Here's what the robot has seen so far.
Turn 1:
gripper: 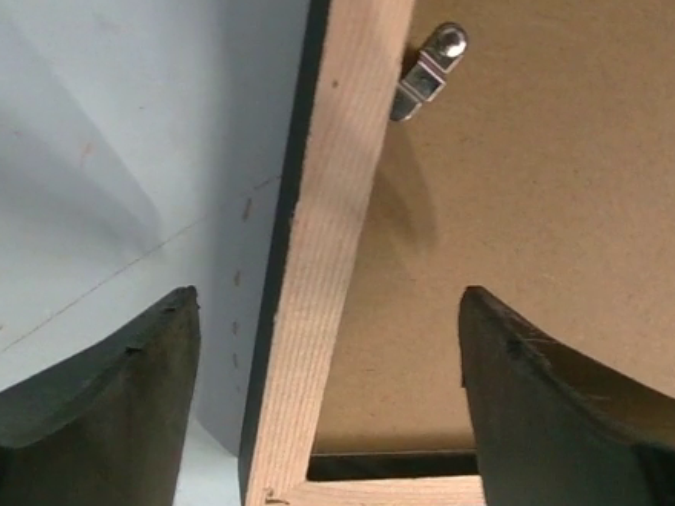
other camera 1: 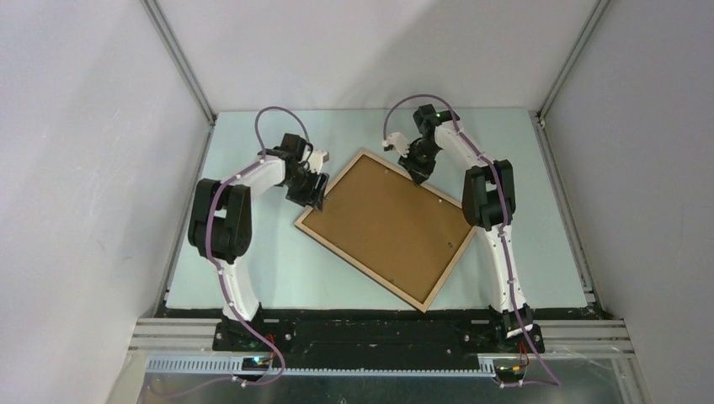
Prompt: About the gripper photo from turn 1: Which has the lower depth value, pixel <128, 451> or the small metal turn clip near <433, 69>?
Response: Pixel <128, 451>

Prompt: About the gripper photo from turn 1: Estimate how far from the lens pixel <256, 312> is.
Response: Around 17.6cm

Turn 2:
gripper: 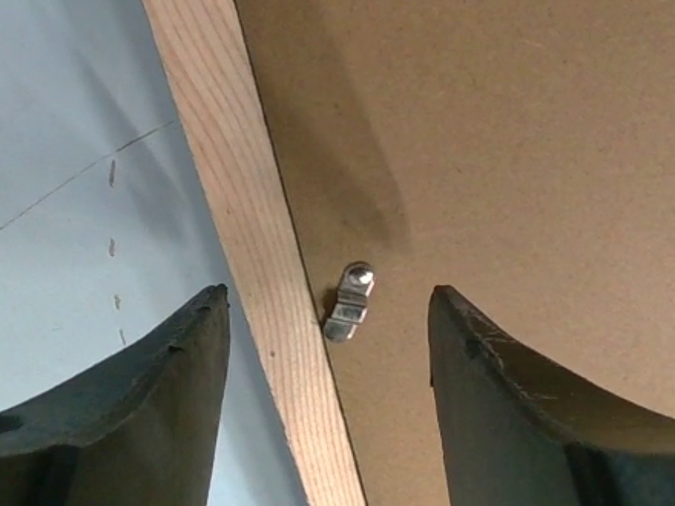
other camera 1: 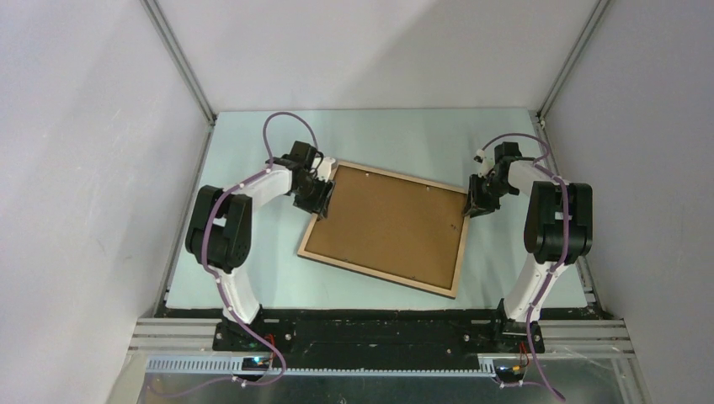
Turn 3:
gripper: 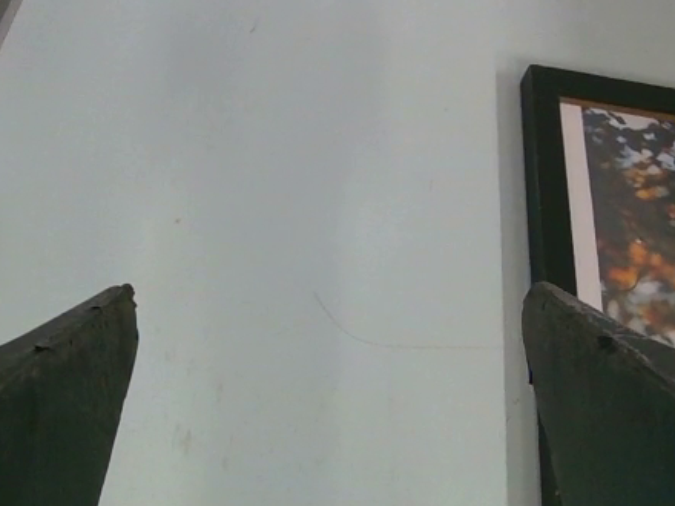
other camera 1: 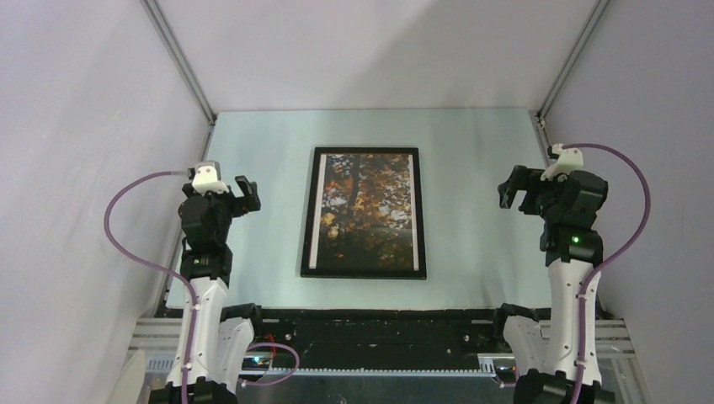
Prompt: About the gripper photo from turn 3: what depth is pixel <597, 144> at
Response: Around 44.9cm

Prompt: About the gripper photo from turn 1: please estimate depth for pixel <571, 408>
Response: Around 8.1cm

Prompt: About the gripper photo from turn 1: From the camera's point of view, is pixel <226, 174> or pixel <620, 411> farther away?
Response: Pixel <226, 174>

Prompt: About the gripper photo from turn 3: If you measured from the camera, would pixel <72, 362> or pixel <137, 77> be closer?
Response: Pixel <72, 362>

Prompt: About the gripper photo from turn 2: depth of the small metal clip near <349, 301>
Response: Around 17.9cm

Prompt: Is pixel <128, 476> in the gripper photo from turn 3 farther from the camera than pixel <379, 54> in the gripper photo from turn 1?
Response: Yep

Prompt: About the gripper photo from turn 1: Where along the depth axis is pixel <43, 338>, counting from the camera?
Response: Around 16.5cm

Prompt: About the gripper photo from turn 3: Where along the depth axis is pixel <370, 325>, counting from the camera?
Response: Around 37.9cm

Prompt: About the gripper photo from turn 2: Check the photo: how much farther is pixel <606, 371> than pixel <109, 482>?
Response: Around 14.0cm

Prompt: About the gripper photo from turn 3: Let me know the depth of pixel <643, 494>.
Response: Around 9.3cm

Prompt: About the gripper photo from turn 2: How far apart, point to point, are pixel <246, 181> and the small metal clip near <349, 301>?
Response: Around 5.2cm

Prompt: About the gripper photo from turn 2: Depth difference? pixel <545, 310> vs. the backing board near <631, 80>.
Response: Around 3.5cm

